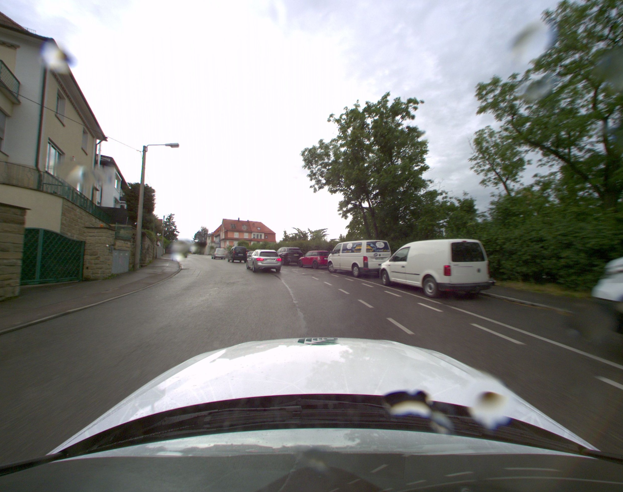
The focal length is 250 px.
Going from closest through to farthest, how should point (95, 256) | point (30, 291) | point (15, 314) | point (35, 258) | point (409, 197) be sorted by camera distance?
point (15, 314)
point (30, 291)
point (35, 258)
point (95, 256)
point (409, 197)

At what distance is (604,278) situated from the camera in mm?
3285

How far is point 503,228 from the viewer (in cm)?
1001

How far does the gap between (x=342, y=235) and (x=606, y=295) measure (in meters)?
22.4

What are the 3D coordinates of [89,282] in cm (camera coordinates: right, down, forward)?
(-968, 156, 1086)

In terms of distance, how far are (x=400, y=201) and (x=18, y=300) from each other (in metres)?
17.3

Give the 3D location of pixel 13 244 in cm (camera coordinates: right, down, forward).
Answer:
(-888, -5, 743)

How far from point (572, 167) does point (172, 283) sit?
2319cm

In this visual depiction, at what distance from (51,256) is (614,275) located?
15.9 metres

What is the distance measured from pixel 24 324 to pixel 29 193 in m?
10.2

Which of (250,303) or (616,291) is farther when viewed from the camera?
(250,303)

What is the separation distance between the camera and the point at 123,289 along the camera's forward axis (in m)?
9.58

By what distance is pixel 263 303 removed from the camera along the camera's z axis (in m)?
7.22

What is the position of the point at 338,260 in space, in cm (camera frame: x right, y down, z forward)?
(165, 87, 1492)

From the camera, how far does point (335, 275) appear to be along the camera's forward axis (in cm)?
1450

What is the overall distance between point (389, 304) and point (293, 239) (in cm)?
2965

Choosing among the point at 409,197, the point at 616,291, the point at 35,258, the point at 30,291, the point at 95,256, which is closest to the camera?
the point at 616,291

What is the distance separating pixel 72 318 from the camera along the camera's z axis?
235 inches

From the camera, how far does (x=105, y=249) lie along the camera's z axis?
11.8 m

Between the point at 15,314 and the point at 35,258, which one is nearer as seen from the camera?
the point at 15,314

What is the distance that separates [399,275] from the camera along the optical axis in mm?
9101

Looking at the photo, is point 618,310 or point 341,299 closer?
point 618,310

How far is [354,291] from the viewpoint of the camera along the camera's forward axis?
29.4 feet
